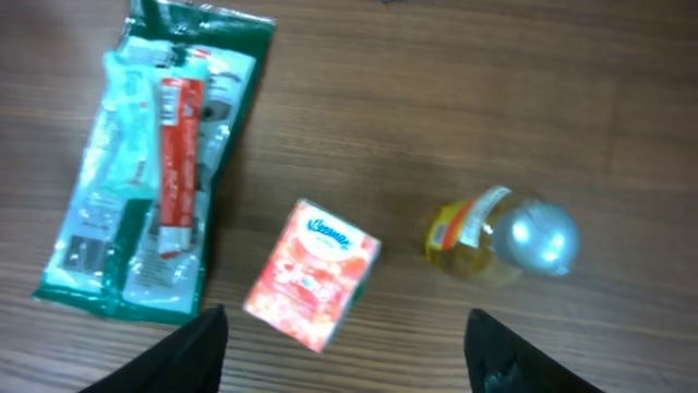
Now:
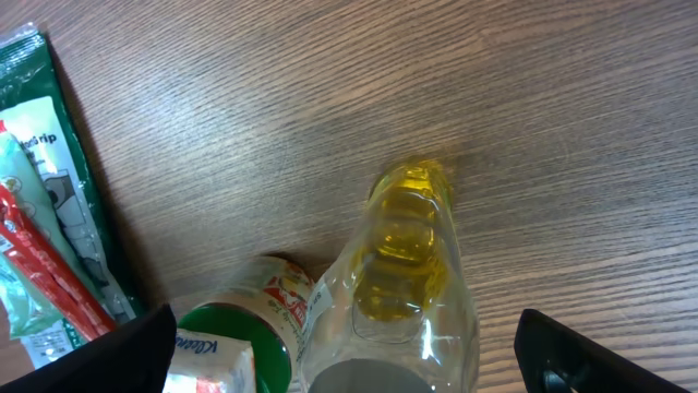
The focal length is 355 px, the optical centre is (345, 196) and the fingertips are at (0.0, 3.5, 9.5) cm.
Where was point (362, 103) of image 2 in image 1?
[450, 163]
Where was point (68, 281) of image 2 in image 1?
[191, 169]
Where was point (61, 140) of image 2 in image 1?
[243, 84]
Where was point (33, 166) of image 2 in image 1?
[208, 88]
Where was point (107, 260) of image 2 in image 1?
[215, 174]
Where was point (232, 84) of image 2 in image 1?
[378, 115]
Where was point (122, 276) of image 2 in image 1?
[215, 192]
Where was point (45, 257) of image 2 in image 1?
[192, 144]
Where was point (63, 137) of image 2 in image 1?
[246, 84]
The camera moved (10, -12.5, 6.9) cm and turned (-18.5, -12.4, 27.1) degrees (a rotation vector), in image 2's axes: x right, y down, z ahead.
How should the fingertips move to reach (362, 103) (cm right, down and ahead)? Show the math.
In image 1: (450, 163)
Lens distortion: small
With the camera's turn undone = (450, 163) rotated by (18.5, 12.4, -27.1) degrees = (493, -43)
Parallax in y = -43 - 103 = -146 px
Pixels from centre = -43 - 196 = -239 px
Depth = (focal length * move down - pixels from centre * move ahead) / parallax = (355 * (-12.5) - (-239) * 6.9) / (-146) = (-4437.5 - (-1649.1)) / (-146) = -2788.4 / (-146) = 19.1 cm
Right of the camera = (x - centre x) * depth / focal length = (362 - 345) * 19.1 / 355 = 0.9 cm
Down from the camera = (y - centre y) * depth / focal length = (103 - 196) * 19.1 / 355 = -5.0 cm
Offset = (right, down, depth) - fingertips = (0.9, -5.0, 19.1) - (0.0, 3.5, 9.5) = (0.9, -8.5, 9.6) cm
Would closing now pinch that exact spot? no
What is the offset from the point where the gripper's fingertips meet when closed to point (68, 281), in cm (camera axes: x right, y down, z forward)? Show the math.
In image 1: (191, 169)
Lens distortion: small
With the camera's turn undone = (191, 169) rotated by (18.5, 12.4, -27.1) degrees = (247, 114)
Parallax in x = 247 - 68 = 179 px
Pixels from centre = 247 - 345 = -98 px
Depth = (focal length * move right - pixels from centre * move ahead) / parallax = (355 * 10 - (-98) * 6.9) / 179 = (3550 - (-676.2)) / 179 = 4226.2 / 179 = 23.6 cm
Right of the camera: about -18.7 cm
Down from the camera: about 5.7 cm
Offset = (right, down, depth) - fingertips = (-18.7, 5.7, 23.6) - (0.0, 3.5, 9.5) = (-18.7, 2.2, 14.1) cm
Would closing now pinch that exact spot? no
